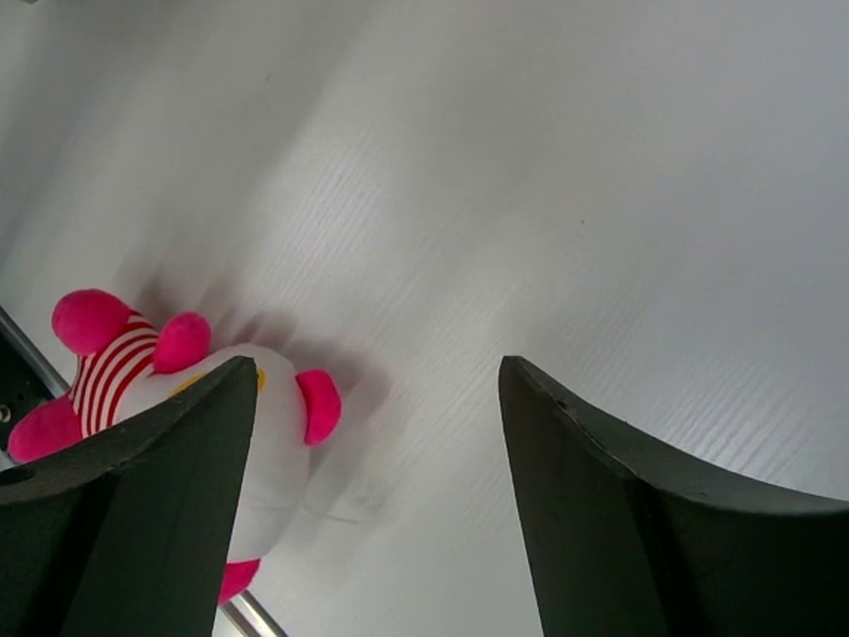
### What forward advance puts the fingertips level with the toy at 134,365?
101mm.

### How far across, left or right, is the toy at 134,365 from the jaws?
146mm to the left.

